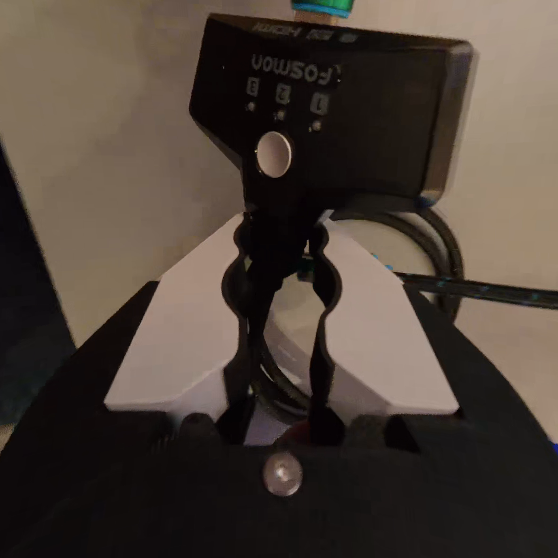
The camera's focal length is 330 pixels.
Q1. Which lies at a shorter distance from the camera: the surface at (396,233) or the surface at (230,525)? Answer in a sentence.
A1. It's the surface at (230,525).

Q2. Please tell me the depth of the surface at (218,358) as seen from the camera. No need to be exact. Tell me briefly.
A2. 7 centimeters or so.

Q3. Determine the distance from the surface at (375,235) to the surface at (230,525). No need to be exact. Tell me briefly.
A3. Around 17 centimeters, point to point.

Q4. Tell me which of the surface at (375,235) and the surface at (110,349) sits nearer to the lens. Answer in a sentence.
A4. The closer one is the surface at (110,349).

